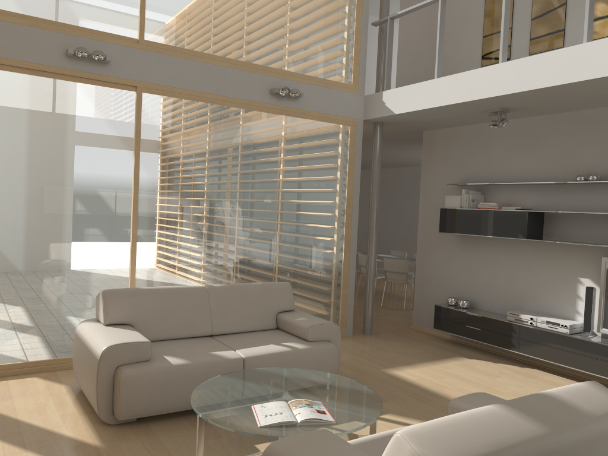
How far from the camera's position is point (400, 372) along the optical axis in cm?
519

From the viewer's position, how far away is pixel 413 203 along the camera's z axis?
1255 cm

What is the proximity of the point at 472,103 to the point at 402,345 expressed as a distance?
2.87 m

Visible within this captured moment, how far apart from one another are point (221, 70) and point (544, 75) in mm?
3079

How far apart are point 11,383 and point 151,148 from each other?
93.7 inches

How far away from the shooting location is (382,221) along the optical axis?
530 inches

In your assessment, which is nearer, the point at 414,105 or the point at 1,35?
the point at 1,35

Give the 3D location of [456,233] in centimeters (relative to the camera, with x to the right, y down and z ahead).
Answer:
(182, 7, 628)

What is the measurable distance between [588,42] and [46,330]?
519 cm

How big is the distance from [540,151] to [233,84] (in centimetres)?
339

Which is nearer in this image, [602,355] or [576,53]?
[576,53]

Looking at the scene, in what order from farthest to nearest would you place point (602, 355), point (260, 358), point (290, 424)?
point (602, 355) → point (260, 358) → point (290, 424)

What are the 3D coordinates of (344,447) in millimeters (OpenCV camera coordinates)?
(167, 917, 2195)

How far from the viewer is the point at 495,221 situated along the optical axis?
583cm

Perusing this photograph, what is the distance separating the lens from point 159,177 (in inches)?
203

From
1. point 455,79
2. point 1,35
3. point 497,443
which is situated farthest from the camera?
point 455,79

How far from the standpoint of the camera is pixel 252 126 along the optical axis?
5691 mm

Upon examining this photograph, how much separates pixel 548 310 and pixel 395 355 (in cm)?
169

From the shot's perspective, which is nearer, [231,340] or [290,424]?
[290,424]

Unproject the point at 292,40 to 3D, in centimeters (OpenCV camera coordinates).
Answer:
(-13, -211, 591)

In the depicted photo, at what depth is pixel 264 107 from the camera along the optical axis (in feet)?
18.9

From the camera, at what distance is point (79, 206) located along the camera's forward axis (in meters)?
4.80

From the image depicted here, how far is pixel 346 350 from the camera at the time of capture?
593cm
